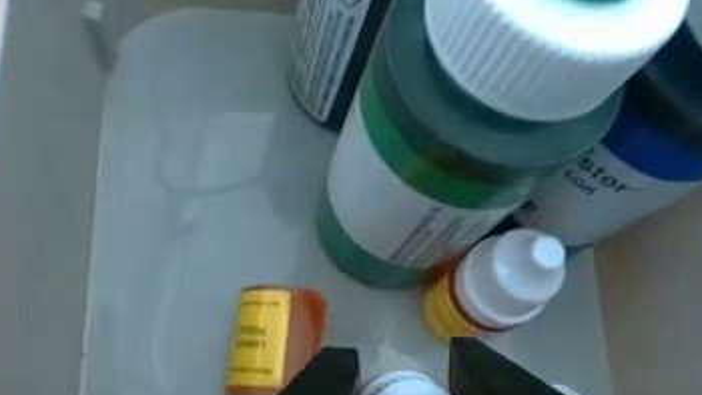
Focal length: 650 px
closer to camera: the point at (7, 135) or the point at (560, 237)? The point at (7, 135)
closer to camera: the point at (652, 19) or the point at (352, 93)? The point at (652, 19)
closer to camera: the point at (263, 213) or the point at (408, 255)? The point at (408, 255)
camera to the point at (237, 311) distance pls About 145 millimetres
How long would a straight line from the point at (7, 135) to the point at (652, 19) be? About 91 millimetres
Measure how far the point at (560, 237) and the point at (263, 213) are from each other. About 67 millimetres
